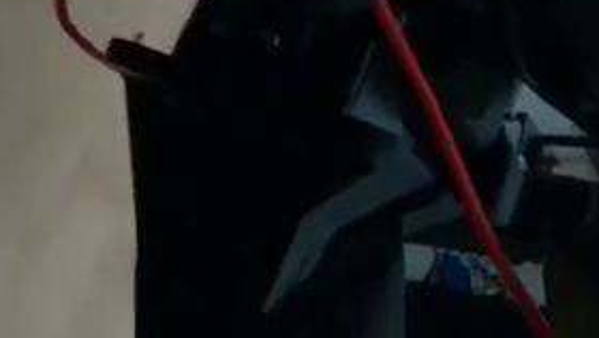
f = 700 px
Is the spot at pixel (x=493, y=88) more distant from the camera than 30cm?
(A) No (B) Yes
(A) No

Find the depth of the spot at pixel (x=39, y=3).
(A) 176.4cm (B) 38.5cm (C) 82.5cm
(B) 38.5cm

Is the spot at pixel (x=137, y=9) more remote from the camera than the spot at pixel (x=591, y=37)?
(A) No (B) Yes
(B) Yes

Looking at this photo, what's the depth of the spot at pixel (x=41, y=118)?
(A) 39.5cm (B) 18.2cm
(A) 39.5cm

please estimate depth for the spot at pixel (x=146, y=328)
(A) 6.4cm (B) 13.2cm
(B) 13.2cm

i need the depth for the spot at pixel (x=67, y=67)
(A) 25.9cm (B) 40.2cm
(B) 40.2cm

